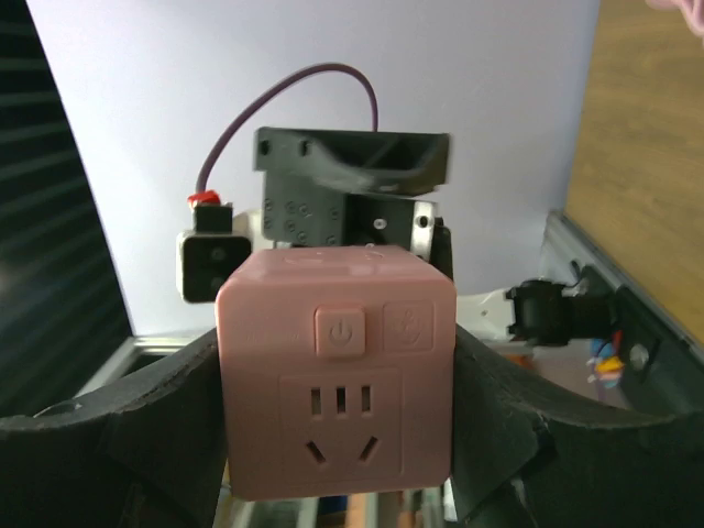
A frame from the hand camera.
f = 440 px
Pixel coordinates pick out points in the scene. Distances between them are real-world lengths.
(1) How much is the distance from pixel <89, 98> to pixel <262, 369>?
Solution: 33.4 inches
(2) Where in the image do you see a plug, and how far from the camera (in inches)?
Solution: <336, 374>, 4.2 inches
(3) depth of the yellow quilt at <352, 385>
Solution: I can't find the yellow quilt in this picture.
